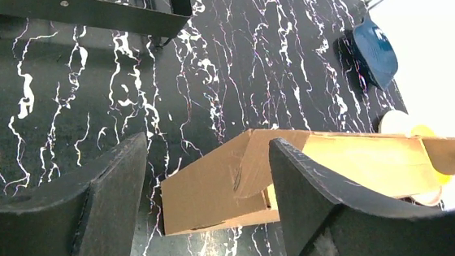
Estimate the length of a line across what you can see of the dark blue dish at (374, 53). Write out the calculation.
Physical span ≈ 15.3 cm
Endpoints: (358, 25), (390, 81)
Span in pixels = √((390 − 358)² + (81 − 25)²) = 64 px
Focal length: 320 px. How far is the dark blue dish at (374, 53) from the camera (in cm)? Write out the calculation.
Distance from the camera = focal length × physical span ÷ span in pixels = 320 × 15.3 ÷ 64 = 76.5 cm
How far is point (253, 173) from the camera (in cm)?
24.0
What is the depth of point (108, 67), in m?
0.404
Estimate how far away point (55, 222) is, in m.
0.064
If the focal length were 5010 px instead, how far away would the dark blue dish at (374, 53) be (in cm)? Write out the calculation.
Distance from the camera = focal length × physical span ÷ span in pixels = 5010 × 15.3 ÷ 64 = 1197.7 cm
